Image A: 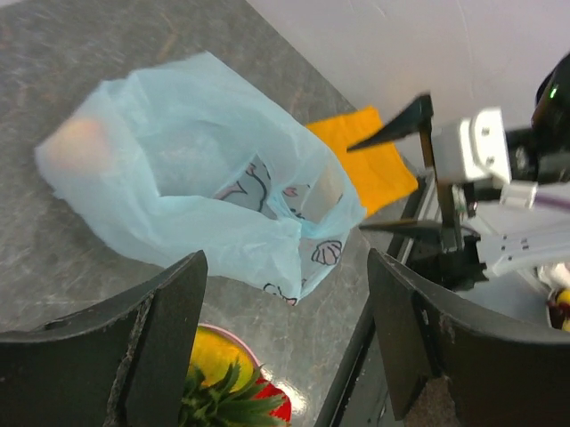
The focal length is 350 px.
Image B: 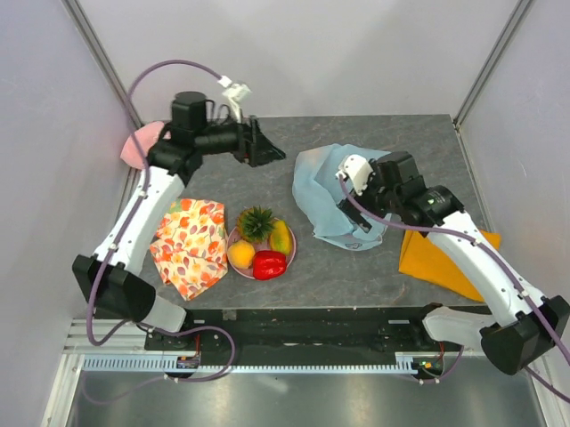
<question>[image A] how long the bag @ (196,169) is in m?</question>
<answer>0.369 m</answer>
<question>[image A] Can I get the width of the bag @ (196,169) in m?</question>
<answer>0.261 m</answer>
